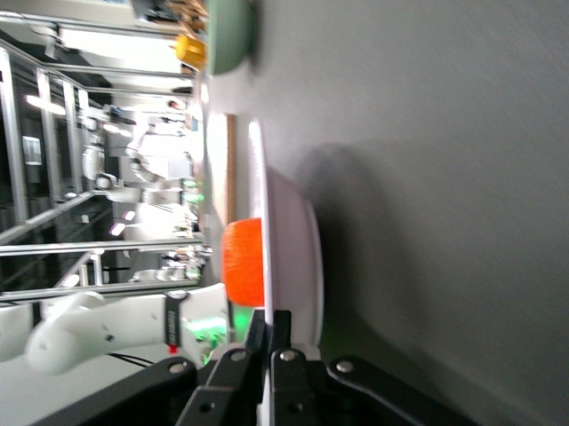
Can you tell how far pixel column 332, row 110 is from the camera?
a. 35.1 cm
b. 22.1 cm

b.

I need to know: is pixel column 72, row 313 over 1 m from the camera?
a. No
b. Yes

a.

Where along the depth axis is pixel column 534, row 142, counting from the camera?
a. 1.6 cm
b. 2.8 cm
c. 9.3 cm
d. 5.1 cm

c.

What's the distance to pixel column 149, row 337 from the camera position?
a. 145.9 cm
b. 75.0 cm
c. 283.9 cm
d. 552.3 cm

b.

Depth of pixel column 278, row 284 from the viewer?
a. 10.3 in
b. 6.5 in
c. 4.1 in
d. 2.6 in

b.

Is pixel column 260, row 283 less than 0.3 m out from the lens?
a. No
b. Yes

b.

